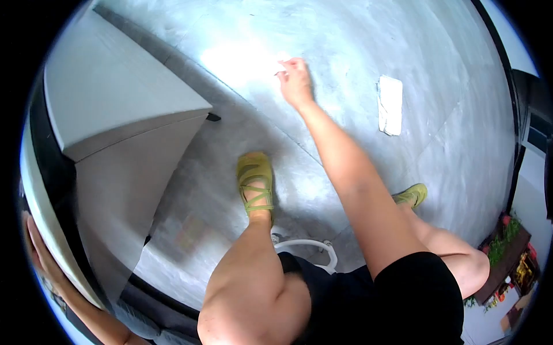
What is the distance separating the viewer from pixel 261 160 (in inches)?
17.20

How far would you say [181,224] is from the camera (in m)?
0.571

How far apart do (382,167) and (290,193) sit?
304mm

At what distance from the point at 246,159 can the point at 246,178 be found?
5.2 centimetres

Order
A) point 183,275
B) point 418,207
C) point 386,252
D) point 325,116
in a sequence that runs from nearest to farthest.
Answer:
1. point 386,252
2. point 325,116
3. point 418,207
4. point 183,275

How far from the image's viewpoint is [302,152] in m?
0.473

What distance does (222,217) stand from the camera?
0.551 meters

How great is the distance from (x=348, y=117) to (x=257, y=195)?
321 millimetres

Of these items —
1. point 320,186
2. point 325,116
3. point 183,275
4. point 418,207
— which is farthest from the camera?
point 183,275

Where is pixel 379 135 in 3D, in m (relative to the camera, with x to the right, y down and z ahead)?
(0.268, -0.128, 0.461)

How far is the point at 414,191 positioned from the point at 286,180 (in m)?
0.463

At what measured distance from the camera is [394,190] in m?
0.545

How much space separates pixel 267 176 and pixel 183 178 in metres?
0.285

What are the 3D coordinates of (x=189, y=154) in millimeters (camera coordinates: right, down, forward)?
(-293, -72, 457)

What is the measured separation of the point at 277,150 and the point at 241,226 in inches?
11.21

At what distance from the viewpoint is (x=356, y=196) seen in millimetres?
264

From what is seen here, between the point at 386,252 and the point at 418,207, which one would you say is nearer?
the point at 386,252

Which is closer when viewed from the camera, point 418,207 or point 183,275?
point 418,207

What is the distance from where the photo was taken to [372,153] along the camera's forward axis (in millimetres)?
484

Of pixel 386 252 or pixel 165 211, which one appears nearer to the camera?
pixel 386 252

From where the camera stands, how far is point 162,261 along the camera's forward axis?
662 millimetres

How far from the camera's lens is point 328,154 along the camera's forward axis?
31.1cm

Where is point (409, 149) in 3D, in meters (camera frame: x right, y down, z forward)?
(0.404, -0.100, 0.484)
